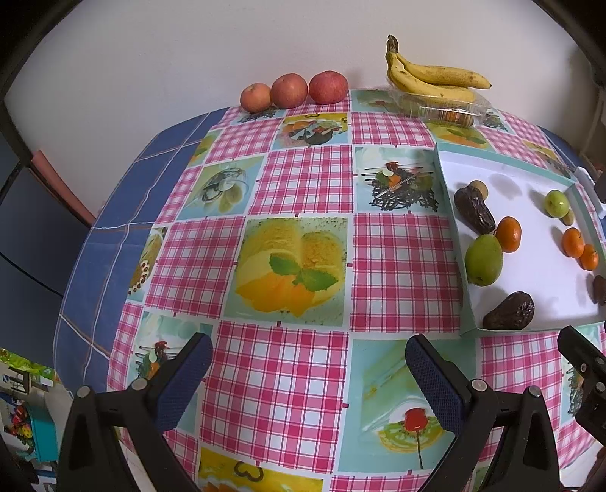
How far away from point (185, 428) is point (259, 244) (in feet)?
0.68

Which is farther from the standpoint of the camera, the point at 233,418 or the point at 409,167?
the point at 409,167

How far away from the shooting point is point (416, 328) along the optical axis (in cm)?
17.4

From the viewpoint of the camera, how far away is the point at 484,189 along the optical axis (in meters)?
0.20

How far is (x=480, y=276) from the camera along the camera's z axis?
153 mm

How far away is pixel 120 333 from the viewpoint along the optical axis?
223 mm

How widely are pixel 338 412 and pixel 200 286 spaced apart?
0.601 feet

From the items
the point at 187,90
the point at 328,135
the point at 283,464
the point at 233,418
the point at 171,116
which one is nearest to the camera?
the point at 283,464

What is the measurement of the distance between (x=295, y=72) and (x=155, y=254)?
0.47 m

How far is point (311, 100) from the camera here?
15.58 inches

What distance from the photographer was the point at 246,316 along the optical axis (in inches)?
8.16

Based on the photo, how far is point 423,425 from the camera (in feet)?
0.44

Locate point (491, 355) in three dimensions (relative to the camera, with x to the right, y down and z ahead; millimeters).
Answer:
(162, 79, 146)

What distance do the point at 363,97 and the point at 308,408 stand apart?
20.42 inches

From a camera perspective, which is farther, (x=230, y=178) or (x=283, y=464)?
(x=230, y=178)

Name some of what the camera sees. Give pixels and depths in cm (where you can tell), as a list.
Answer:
- pear (484, 259): 15.2 cm
- avocado (509, 311)
- tray (530, 326)

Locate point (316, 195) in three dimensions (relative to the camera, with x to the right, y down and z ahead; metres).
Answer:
(0.011, -0.081, 0.260)

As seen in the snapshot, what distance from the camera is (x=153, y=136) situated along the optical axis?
535 mm
